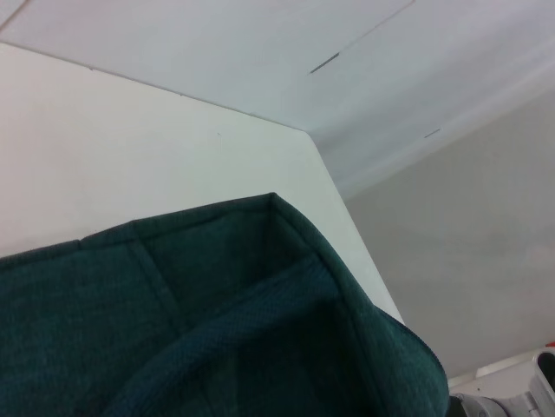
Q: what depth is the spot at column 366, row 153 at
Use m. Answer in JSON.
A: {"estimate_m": 1.215}
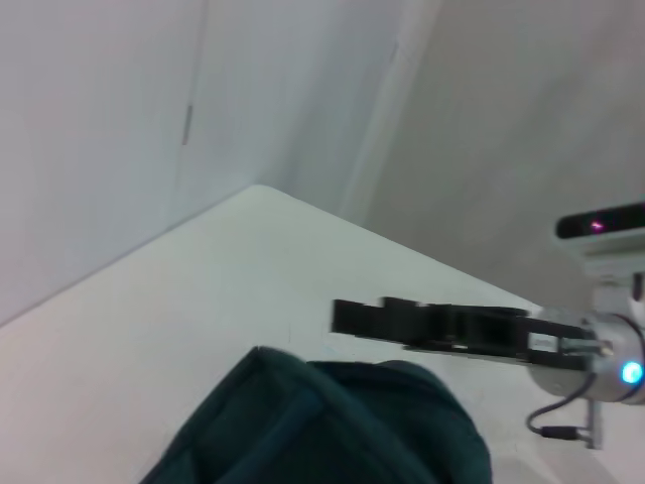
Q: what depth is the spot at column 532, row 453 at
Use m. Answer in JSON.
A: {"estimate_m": 0.541}
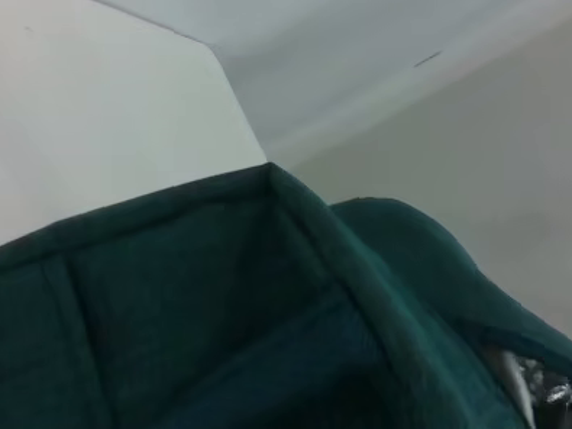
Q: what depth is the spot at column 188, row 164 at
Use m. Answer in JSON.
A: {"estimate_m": 0.649}
